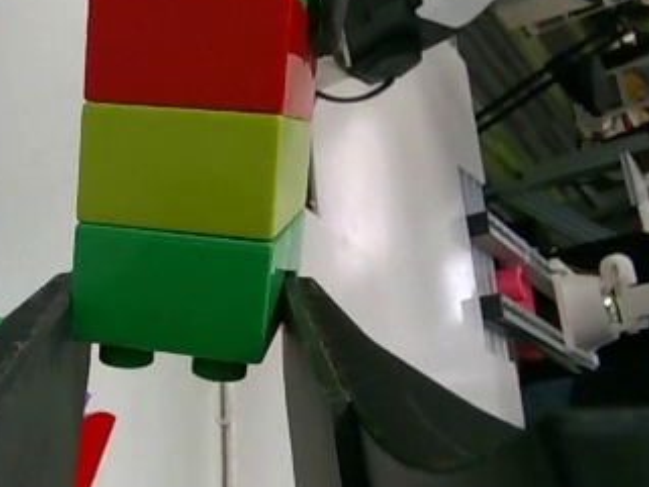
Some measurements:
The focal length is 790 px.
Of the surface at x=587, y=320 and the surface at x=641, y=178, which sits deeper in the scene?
The surface at x=641, y=178
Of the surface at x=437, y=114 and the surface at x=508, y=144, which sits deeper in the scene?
The surface at x=508, y=144
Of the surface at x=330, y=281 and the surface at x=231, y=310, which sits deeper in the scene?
The surface at x=330, y=281
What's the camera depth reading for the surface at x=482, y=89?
4.26 m
